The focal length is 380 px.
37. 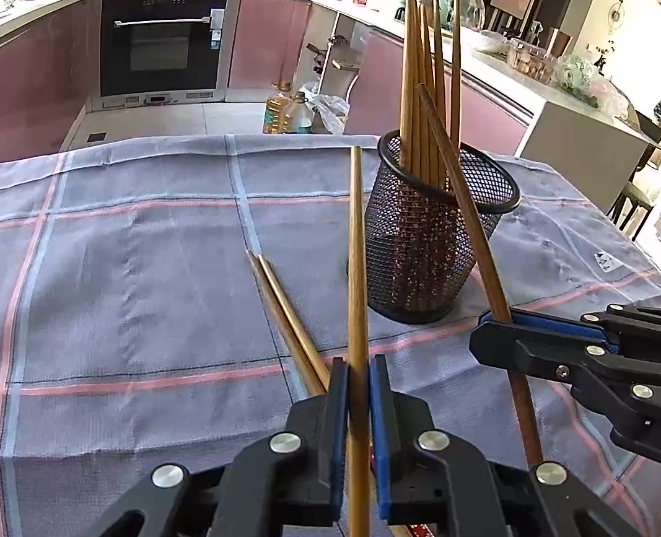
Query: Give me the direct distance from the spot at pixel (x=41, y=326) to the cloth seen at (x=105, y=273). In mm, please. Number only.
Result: 56
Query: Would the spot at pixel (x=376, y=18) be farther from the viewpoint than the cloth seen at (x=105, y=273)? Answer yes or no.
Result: yes
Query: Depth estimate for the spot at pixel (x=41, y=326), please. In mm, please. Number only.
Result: 174
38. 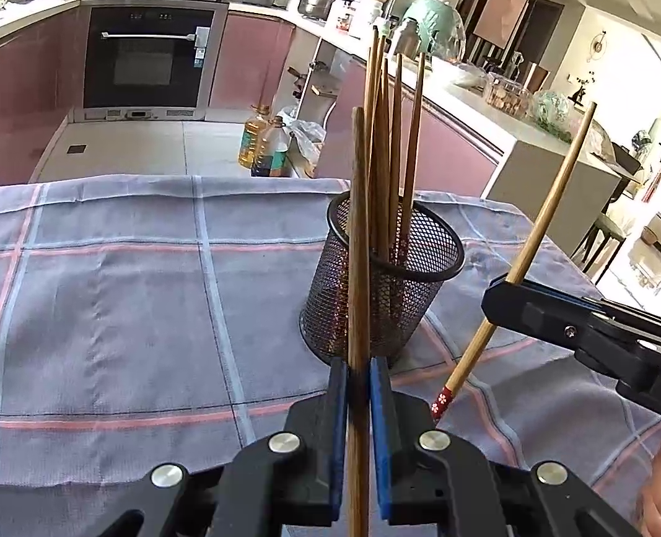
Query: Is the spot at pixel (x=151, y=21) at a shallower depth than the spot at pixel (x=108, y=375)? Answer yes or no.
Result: no
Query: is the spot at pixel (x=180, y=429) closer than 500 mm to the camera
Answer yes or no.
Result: yes
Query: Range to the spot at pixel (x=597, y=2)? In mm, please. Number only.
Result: 2737
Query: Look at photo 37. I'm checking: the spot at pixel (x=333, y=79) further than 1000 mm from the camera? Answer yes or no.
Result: yes
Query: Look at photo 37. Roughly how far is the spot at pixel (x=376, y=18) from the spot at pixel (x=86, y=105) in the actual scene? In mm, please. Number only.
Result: 1772
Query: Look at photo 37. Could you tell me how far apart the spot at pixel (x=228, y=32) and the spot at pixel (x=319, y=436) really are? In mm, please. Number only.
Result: 2366
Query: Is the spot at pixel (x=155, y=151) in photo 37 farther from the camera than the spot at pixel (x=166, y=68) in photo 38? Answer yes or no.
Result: no
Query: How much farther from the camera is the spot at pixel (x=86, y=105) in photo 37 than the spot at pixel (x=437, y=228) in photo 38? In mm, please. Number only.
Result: 1543
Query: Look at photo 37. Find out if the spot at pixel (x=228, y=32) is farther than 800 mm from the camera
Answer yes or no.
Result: yes
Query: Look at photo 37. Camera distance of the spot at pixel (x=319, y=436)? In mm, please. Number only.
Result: 82
